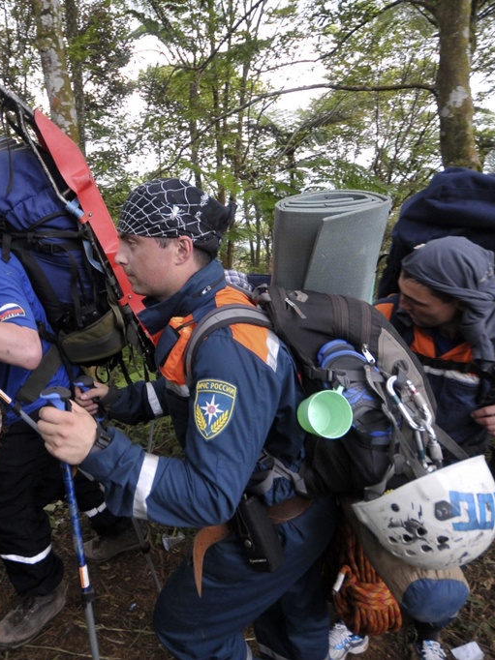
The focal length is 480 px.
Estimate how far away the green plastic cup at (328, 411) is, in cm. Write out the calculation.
Edges: (296, 414), (353, 414)
Physical size ~ 17.0 cm
Size in pixels = 353 - 296 = 57 px
Depth = focal length * physical size / size in pixels = 480 * 17.0 / 57 = 143.2 cm
